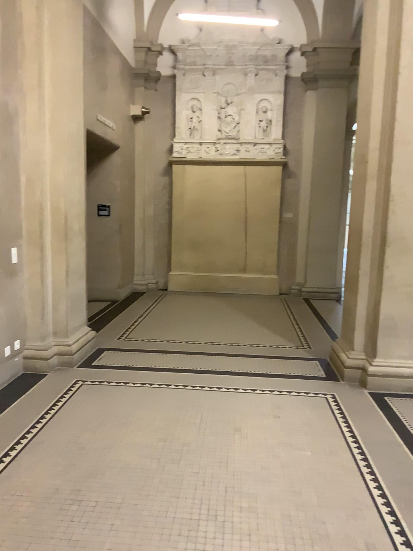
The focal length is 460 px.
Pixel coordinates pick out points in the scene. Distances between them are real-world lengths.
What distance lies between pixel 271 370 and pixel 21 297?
8.56ft

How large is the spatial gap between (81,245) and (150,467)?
2.64 metres

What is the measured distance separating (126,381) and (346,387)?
2.07 metres

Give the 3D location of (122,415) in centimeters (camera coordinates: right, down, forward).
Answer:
(-65, 114, 357)

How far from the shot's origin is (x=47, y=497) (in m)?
2.55

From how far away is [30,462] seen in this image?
287 cm

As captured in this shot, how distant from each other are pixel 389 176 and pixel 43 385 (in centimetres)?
367

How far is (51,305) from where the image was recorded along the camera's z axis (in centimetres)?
470

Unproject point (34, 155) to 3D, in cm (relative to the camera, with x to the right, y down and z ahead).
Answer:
(-163, -109, 435)

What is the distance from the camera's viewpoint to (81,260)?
4.85m

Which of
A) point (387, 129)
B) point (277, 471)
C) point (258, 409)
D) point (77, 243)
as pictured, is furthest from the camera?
point (77, 243)

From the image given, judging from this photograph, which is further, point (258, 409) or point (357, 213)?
point (357, 213)

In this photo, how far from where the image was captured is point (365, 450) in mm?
3150

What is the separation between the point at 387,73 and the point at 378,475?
3296 mm

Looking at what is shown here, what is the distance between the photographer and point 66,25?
4539 mm

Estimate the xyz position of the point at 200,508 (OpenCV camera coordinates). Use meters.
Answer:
(-0.03, 1.31, 2.51)

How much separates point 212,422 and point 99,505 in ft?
3.98

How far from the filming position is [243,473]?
284cm

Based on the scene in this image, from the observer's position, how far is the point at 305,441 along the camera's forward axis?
3262mm

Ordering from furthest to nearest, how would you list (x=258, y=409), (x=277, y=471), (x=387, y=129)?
(x=387, y=129), (x=258, y=409), (x=277, y=471)

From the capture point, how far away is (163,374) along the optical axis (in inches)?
176

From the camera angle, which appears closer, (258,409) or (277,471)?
(277,471)
